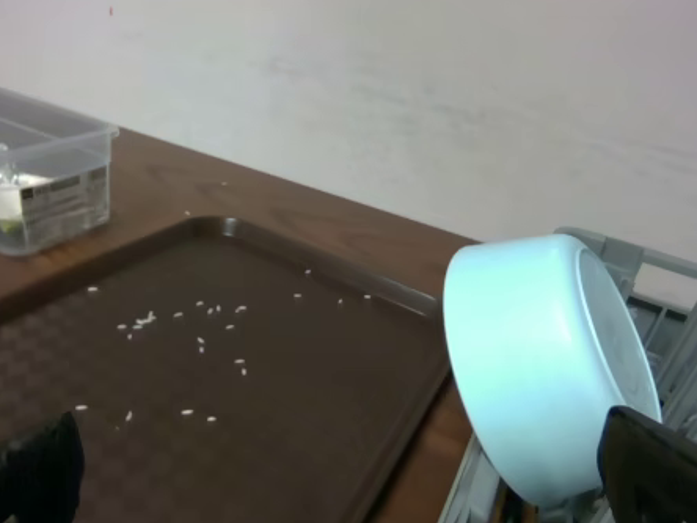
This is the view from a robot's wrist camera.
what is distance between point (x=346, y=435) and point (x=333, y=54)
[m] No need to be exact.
0.47 metres
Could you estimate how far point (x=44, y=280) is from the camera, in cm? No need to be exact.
40 centimetres
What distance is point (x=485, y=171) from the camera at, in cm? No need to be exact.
59 centimetres
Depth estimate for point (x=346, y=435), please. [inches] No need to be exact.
13 inches
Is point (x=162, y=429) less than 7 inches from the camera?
Nope
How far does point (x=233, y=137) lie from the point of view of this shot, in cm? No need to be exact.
72 centimetres
